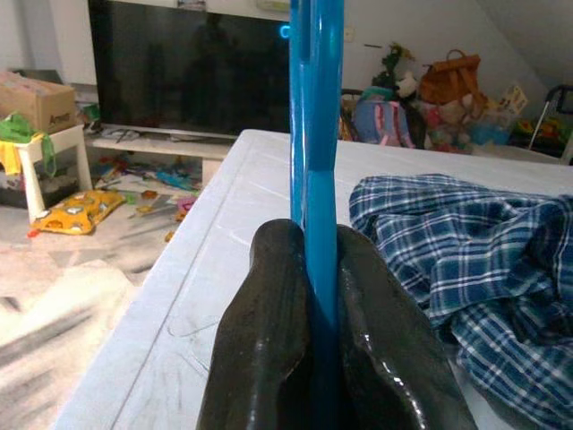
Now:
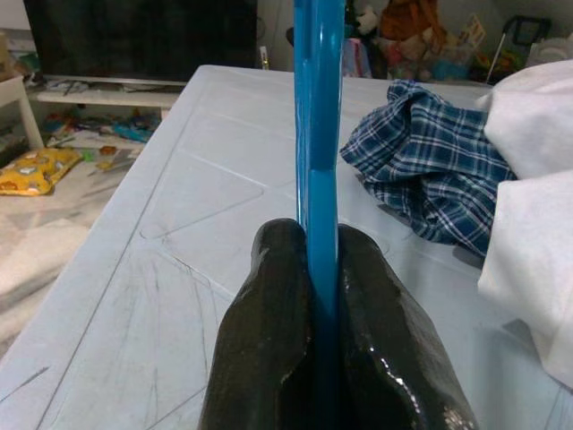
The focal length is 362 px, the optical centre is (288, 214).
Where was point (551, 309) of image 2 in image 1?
out of view
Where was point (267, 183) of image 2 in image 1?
hidden
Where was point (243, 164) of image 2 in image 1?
hidden
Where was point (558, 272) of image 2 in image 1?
out of view
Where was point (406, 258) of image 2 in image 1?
hidden
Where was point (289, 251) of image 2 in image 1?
on the gripper
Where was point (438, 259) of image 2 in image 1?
hidden
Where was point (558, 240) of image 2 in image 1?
out of view
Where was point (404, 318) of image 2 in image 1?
on the gripper
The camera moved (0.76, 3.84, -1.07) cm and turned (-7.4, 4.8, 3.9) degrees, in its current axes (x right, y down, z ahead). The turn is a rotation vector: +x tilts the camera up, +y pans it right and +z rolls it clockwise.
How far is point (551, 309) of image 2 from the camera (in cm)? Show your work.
In image 1: out of view, so can't triangulate
Depth ≈ 16.5 cm
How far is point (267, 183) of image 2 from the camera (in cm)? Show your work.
In image 1: hidden, so can't triangulate
Depth ≈ 33.0 cm
